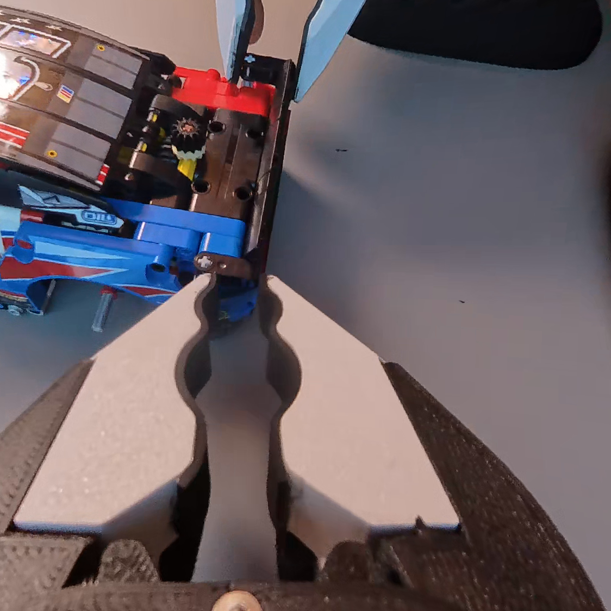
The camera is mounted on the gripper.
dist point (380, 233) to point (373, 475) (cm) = 17.3
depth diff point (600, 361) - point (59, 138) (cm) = 8.3
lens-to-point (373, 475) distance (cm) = 7.3
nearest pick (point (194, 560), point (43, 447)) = point (43, 447)
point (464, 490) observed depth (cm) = 7.3
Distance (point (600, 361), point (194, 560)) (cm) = 19.7
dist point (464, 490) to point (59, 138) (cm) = 15.3
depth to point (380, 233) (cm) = 23.2
